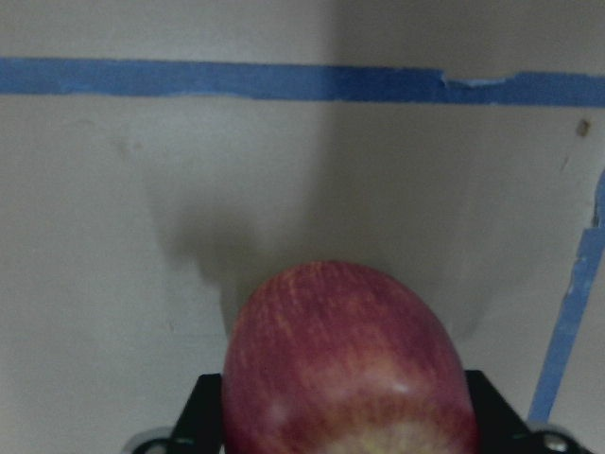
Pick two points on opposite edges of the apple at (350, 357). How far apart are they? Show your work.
Real span ~ 7.0 cm
Edges: (226, 357), (458, 357)
Span in the image = 458 - 226 = 232 px
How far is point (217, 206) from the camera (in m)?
0.151
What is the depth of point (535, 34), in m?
0.133
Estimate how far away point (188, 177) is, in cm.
14.6
